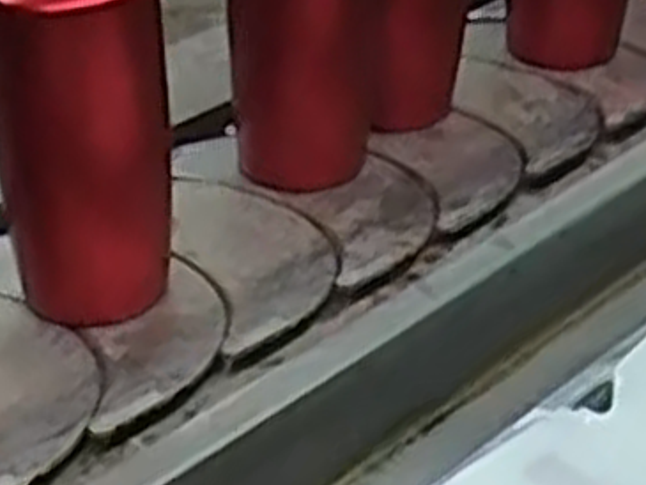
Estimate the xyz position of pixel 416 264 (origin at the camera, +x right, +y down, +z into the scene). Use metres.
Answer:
(0.049, 0.011, 0.710)

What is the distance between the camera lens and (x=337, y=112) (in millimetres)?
764

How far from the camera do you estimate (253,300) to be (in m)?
0.67

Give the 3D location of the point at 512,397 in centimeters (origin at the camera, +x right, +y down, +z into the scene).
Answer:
(9.7, 7.9, 70.3)

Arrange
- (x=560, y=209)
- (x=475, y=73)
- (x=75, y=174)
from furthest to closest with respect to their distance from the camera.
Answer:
(x=475, y=73)
(x=560, y=209)
(x=75, y=174)

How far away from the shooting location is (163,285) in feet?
2.26

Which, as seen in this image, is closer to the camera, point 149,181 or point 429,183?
point 149,181

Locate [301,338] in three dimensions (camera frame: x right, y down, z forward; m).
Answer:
(-0.010, 0.046, 0.656)

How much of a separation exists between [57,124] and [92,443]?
0.15 metres

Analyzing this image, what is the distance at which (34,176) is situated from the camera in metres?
0.64

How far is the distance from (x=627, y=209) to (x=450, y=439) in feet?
0.58

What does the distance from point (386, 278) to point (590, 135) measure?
0.646 feet

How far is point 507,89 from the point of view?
0.89 meters

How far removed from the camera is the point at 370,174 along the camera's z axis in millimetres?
778

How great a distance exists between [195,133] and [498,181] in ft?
0.60

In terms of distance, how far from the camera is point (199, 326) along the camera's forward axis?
65.3 centimetres

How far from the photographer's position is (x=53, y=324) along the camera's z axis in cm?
66.0

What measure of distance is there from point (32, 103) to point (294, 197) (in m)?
0.20

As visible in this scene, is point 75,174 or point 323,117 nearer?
point 75,174

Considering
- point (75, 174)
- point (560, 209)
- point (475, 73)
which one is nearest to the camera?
point (75, 174)

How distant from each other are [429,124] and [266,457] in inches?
10.89

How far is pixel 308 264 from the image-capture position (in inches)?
27.88

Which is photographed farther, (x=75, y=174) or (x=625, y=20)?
(x=625, y=20)
